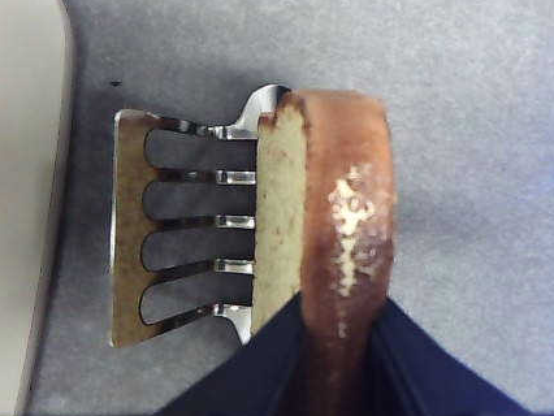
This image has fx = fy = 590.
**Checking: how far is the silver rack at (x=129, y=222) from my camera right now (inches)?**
8.3 inches

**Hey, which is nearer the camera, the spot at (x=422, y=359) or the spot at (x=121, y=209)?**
the spot at (x=422, y=359)

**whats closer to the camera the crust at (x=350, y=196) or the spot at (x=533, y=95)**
the crust at (x=350, y=196)

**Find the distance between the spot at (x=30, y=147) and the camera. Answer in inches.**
9.3 inches

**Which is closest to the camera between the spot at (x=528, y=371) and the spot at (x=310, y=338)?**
the spot at (x=310, y=338)

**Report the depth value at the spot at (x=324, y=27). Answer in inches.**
9.7 inches

